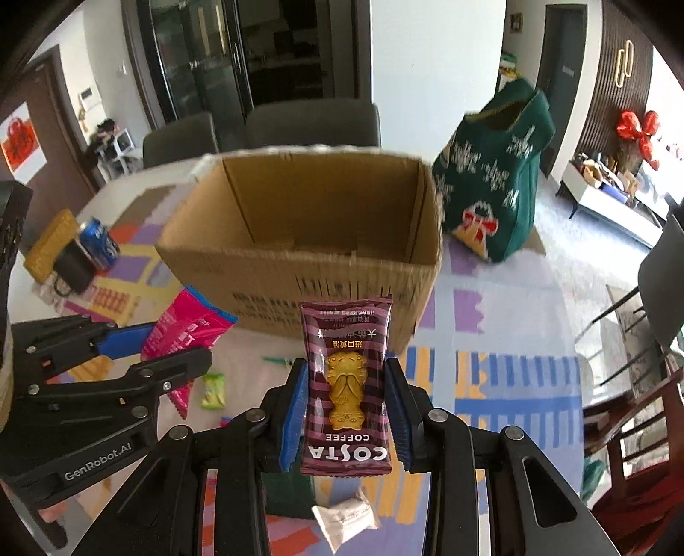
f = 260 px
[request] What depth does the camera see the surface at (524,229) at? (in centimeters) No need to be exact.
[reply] about 29 centimeters
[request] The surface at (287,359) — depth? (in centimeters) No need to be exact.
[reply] about 28 centimeters
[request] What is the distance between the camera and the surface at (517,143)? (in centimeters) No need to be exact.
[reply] about 22 centimeters
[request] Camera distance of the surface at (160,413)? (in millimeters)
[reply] about 240 millimeters
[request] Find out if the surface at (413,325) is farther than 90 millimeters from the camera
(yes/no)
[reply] yes
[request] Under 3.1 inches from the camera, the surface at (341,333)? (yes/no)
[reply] no
